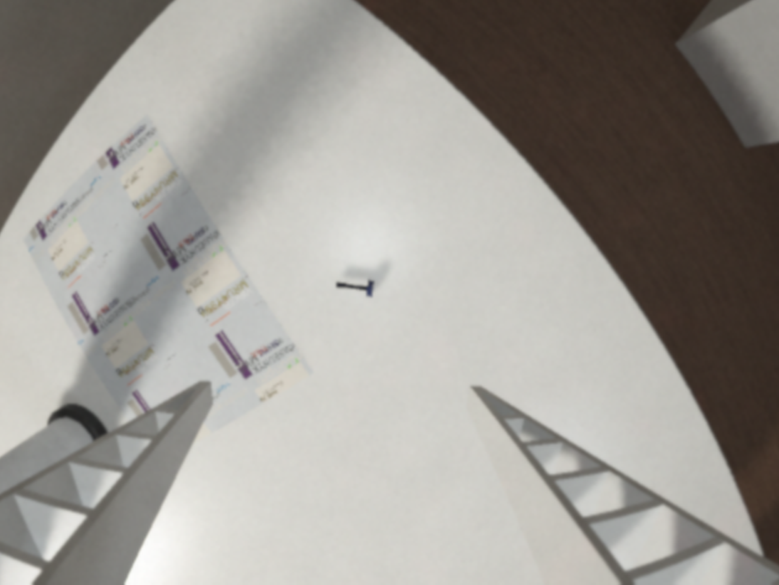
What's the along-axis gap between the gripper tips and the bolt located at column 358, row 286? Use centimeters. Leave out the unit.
21.2
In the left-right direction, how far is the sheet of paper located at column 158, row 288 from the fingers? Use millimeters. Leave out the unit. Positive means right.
-176
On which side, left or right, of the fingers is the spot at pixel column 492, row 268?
right
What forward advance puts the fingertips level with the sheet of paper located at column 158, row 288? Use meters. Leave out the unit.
0.234
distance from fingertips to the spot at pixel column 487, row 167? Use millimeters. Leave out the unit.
275
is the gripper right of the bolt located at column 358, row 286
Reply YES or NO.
NO.
